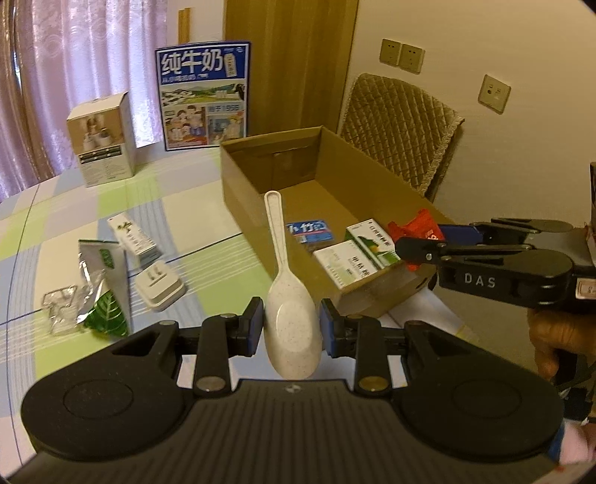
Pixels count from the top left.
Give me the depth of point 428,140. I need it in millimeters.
Somewhere near 709 millimeters.

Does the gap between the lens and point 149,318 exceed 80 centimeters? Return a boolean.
false

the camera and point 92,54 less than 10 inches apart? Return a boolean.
false

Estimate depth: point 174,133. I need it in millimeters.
Close to 626 millimeters.

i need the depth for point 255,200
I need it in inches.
13.7 inches from the camera.

